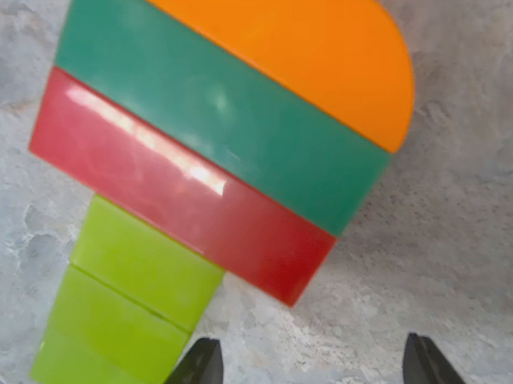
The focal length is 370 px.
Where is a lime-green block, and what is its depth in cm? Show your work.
Location: (124, 251)
Opposite edges: (82, 228), (208, 302)
Span in pixels = sqrt((208 - 82)**2 + (302 - 228)**2) = 146 px
Actual span ~ 3.4 cm
Depth = focal length * actual span / span in pixels = 370 * 3.4 / 146 = 8.6 cm
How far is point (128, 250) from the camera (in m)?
0.087
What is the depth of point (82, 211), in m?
0.119
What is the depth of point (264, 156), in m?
0.072
